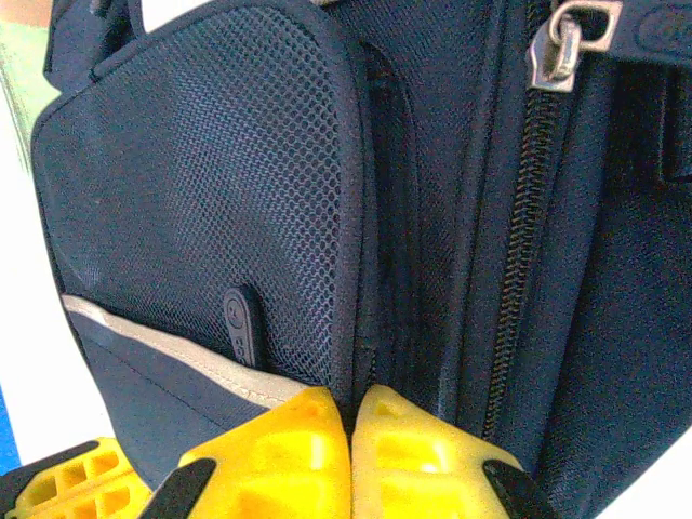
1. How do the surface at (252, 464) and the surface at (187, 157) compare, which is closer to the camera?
The surface at (252, 464)
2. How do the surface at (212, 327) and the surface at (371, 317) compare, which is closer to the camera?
The surface at (371, 317)
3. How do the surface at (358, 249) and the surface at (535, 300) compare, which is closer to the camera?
The surface at (358, 249)
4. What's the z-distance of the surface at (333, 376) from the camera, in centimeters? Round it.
Around 10 centimeters
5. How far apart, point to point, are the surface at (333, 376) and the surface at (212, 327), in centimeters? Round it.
Around 5 centimeters
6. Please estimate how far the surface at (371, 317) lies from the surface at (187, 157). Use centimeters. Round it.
Around 7 centimeters
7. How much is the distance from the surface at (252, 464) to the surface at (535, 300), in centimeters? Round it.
Around 9 centimeters
